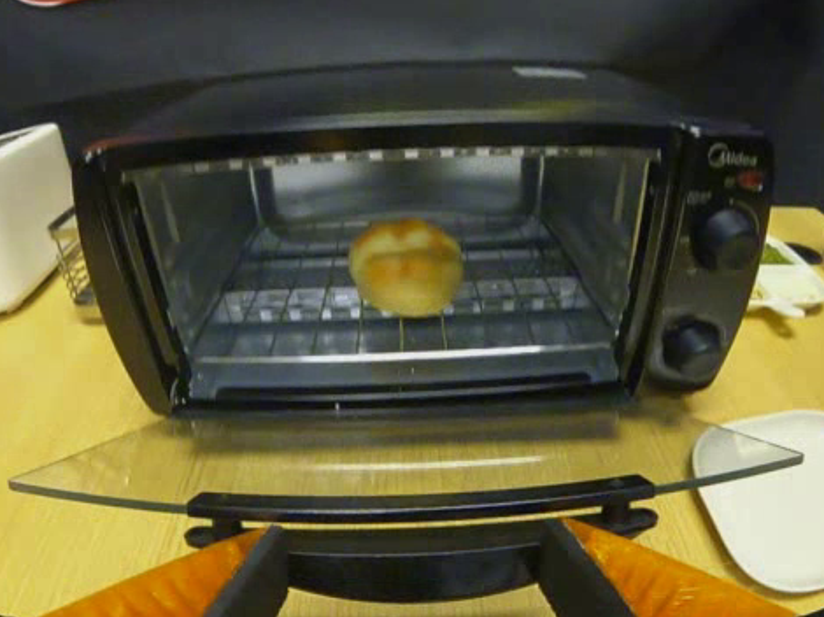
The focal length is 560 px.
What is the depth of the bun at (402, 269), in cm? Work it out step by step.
Real size: about 6.6 cm
Edge pixels: (349, 269), (461, 269)
Size in pixels = 461 - 349 = 112 px
Depth = focal length * real size / size in pixels = 560 * 6.6 / 112 = 33.0 cm
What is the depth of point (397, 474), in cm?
29.6
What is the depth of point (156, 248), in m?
0.268
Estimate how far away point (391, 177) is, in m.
0.468
